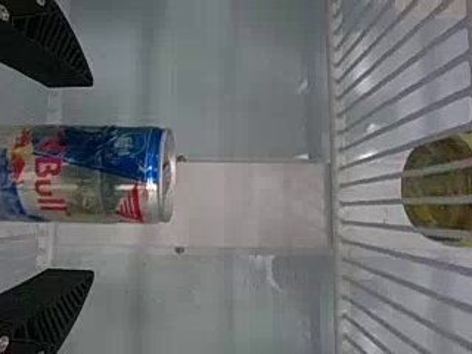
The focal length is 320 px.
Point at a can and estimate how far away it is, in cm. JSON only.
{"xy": [93, 174], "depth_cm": 15.0}
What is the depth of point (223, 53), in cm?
33.4
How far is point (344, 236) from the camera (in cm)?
29.1
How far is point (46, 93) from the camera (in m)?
0.32
